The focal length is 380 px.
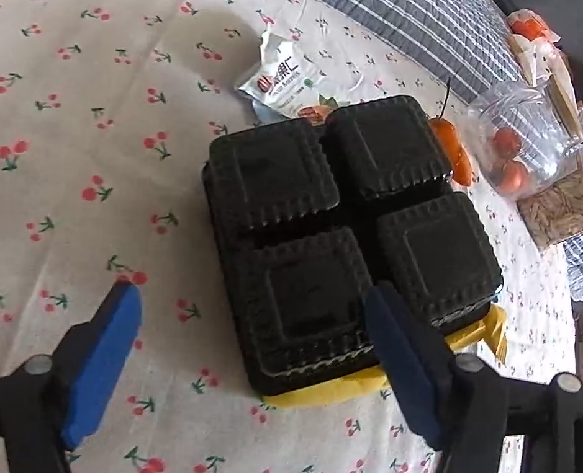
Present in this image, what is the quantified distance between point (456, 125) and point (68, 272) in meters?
0.39

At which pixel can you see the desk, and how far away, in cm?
(19, 185), 13.6 cm

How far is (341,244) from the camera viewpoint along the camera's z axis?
0.14m

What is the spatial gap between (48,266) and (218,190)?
0.08 metres

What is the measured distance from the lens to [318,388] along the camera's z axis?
0.16 m

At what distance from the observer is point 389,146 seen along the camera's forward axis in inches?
6.11

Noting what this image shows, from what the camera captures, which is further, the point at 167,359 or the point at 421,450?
the point at 421,450

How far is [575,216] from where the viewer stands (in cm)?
37.6

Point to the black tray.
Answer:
(348,234)

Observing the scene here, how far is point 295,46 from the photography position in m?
0.27

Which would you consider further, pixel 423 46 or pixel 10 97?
pixel 423 46

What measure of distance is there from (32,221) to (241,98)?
143 mm

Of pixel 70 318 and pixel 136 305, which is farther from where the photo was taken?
pixel 70 318

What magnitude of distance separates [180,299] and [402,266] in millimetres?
96

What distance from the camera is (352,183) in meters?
0.15

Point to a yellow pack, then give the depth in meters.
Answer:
(330, 389), 0.164 meters

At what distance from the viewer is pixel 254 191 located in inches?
5.74

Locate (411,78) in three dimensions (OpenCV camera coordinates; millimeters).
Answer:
(126, -157, 353)

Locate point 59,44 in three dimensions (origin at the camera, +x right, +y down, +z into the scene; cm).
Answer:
(-12.8, -10.4, 16.4)

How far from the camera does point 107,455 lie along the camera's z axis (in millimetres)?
124
